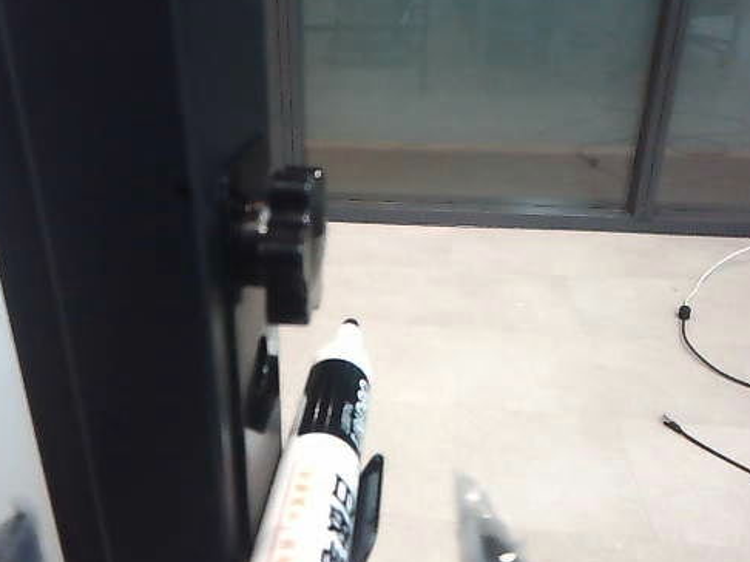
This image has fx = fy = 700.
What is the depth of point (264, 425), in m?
0.12
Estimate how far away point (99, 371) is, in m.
0.09
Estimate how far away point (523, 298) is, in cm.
184.0
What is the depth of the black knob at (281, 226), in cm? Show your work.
Physical size ≈ 2.2 cm
Edges: (281, 169), (281, 323)
Apparent size = 323 − 169 = 154 px
Distance from the camera = focal length × physical size ÷ apparent size = 700 × 2.2 ÷ 154 = 10.0 cm
